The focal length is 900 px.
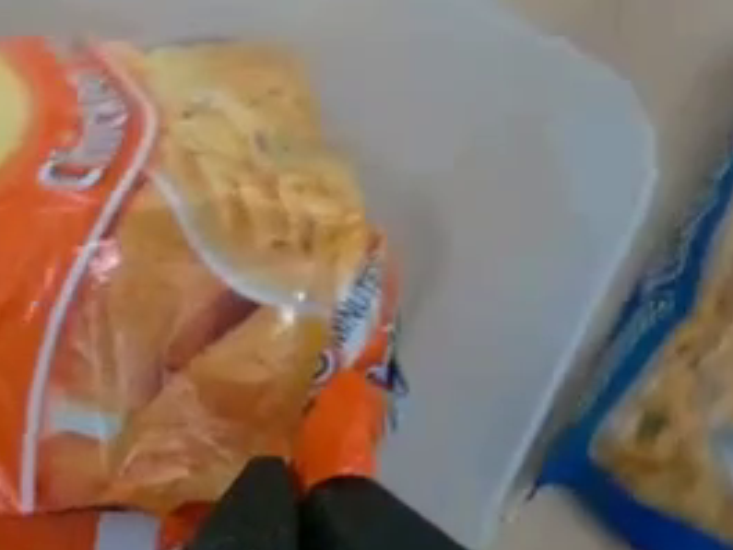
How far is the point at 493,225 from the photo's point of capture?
0.782 ft

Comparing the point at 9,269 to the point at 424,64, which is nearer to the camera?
the point at 9,269

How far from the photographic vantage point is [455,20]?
24.3 centimetres

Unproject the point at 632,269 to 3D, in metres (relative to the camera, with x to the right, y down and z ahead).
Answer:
(0.066, -0.001, 0.249)

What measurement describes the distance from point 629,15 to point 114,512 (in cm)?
20.9

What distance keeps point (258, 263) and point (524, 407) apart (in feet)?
0.452

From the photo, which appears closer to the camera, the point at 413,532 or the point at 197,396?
the point at 413,532

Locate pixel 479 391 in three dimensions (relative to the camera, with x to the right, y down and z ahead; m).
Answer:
(0.027, 0.029, 0.230)

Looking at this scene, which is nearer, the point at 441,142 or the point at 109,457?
the point at 109,457

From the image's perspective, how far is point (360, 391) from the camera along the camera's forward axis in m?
0.108

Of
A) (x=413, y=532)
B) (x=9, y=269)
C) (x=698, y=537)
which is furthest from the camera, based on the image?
(x=698, y=537)

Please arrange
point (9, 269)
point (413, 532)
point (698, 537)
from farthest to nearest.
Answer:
point (698, 537) → point (9, 269) → point (413, 532)

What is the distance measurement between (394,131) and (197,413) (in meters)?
0.142

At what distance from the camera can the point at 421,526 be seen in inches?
3.29

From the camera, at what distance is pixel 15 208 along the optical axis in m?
0.109

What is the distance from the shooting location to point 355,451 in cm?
10.1

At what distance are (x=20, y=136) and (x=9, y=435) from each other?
0.139 feet

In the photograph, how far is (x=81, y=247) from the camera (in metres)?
0.106

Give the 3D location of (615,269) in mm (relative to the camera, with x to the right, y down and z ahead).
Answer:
(62, -1, 248)

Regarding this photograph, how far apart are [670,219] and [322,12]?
10.6cm

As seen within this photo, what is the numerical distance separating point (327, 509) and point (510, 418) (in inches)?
5.95

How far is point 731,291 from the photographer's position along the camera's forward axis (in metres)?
0.218

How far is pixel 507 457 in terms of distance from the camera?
0.756 feet
